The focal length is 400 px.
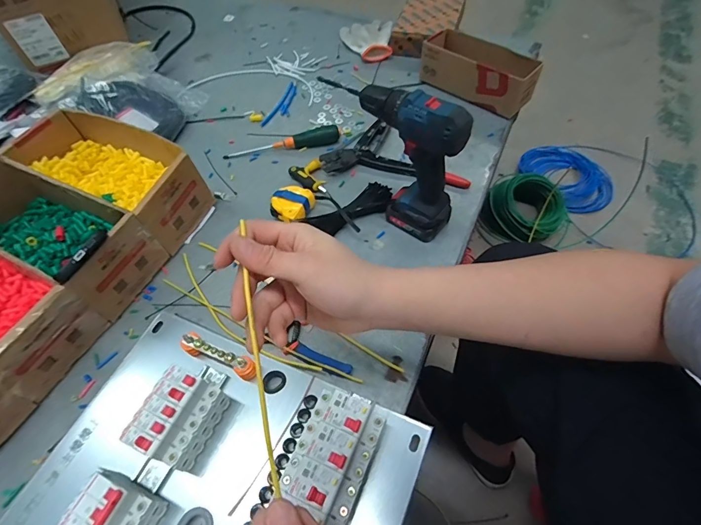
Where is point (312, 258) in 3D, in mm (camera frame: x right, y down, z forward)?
(-29, -3, 303)

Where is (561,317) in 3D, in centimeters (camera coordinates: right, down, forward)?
(17.7, 4.6, 33.2)

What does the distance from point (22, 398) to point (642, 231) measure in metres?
1.533

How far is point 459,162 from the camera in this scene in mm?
738

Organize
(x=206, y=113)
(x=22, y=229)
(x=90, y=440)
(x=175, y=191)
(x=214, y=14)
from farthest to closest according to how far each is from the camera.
1. (x=214, y=14)
2. (x=206, y=113)
3. (x=22, y=229)
4. (x=175, y=191)
5. (x=90, y=440)

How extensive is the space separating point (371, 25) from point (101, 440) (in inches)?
41.08

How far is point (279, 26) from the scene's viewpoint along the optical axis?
1087mm

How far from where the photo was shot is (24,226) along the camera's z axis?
676 millimetres

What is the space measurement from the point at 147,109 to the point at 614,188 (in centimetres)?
145.7

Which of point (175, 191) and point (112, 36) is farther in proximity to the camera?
point (112, 36)

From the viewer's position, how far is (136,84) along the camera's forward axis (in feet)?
2.671

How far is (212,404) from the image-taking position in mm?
451

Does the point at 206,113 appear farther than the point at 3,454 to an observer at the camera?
Yes

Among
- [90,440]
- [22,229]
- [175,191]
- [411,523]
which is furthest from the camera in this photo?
[411,523]

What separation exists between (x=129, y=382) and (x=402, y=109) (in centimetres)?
50.1

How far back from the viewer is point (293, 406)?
19.23 inches

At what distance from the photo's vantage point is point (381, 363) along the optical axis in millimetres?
521

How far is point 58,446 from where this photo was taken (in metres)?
0.482

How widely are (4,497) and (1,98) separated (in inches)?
35.14

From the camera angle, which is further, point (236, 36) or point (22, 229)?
point (236, 36)

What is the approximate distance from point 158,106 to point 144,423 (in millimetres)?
660

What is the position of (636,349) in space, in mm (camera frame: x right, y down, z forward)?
(250, 76, 345)

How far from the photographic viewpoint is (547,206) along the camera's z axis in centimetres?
125.0
